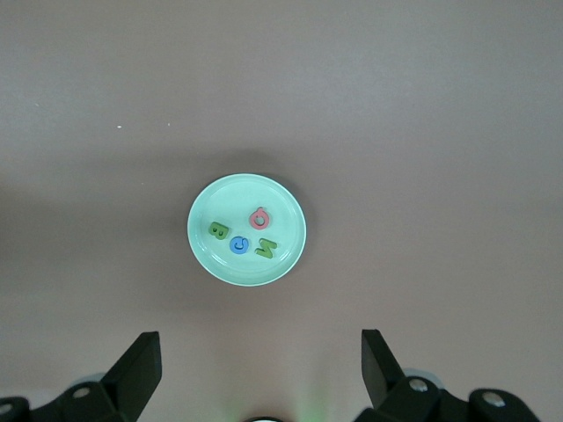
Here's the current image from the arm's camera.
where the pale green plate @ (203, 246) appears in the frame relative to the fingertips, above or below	Above.
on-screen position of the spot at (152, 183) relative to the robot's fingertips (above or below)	Above.
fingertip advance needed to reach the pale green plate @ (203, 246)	42.5 cm.
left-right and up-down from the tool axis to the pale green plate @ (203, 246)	Left 12.4 cm and down 4.9 cm.
